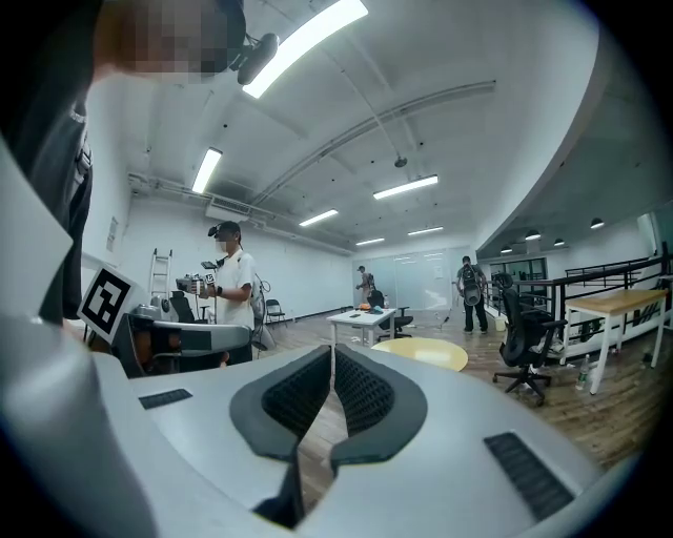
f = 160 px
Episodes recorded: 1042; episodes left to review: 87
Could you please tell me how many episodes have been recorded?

1042 episodes

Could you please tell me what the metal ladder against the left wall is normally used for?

It is normally used for climbing up to reach high places.

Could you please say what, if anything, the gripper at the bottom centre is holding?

The gripper is not holding anything.

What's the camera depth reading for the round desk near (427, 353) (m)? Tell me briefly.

The estimated depth of the round desk near (427, 353) from the camera is 0.84 m.

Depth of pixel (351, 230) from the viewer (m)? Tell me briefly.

In camera coordinates, pixel (351, 230) has a depth of 7.19 m.

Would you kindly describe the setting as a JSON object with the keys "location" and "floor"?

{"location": "large indoor room", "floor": "wood-look planks"}

